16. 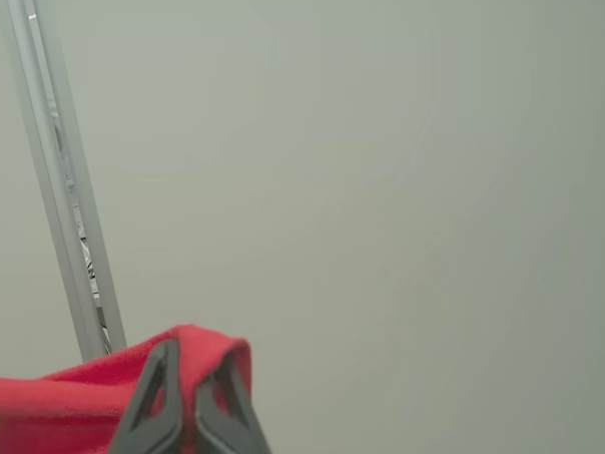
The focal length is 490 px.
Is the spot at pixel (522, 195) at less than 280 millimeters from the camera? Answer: No
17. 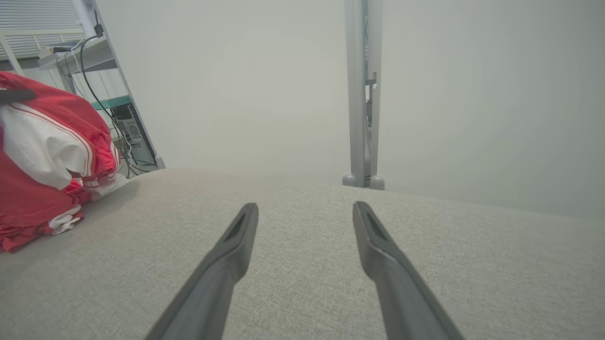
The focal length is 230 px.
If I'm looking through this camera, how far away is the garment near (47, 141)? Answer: 302 millimeters
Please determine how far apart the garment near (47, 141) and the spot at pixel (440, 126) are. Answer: 687 millimeters
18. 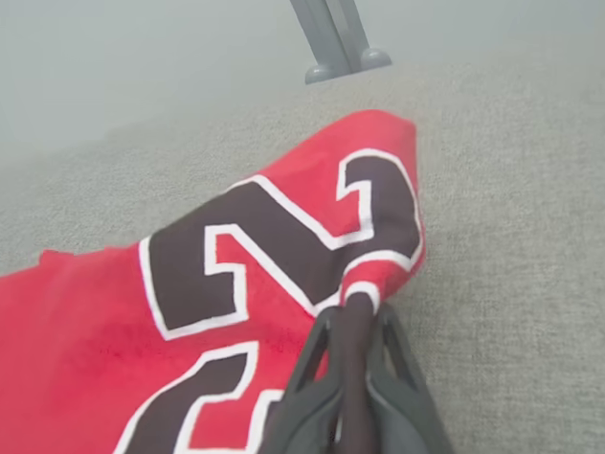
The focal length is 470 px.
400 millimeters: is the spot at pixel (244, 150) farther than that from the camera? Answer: No
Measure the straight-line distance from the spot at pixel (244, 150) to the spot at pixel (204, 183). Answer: 31 millimeters
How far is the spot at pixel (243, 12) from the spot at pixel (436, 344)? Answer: 584 millimeters
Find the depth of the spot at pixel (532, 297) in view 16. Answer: 630 millimeters
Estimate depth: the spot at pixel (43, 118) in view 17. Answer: 307 millimeters
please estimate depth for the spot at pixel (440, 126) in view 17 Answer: 509 millimeters
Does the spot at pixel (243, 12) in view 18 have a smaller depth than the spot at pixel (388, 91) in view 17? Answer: No
